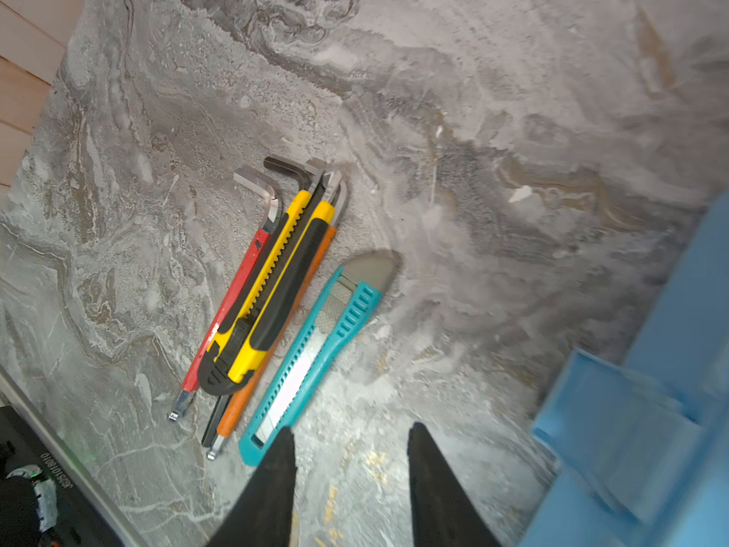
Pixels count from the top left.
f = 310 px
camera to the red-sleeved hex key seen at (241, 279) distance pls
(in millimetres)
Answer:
approximately 219 mm
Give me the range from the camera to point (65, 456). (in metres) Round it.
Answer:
approximately 0.26 m
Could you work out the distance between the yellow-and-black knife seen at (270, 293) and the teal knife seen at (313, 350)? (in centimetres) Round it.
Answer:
approximately 4 cm
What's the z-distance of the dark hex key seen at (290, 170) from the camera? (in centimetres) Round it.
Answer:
approximately 22 cm
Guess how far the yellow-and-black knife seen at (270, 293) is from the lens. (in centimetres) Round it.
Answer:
approximately 19 cm
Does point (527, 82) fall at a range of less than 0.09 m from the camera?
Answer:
no
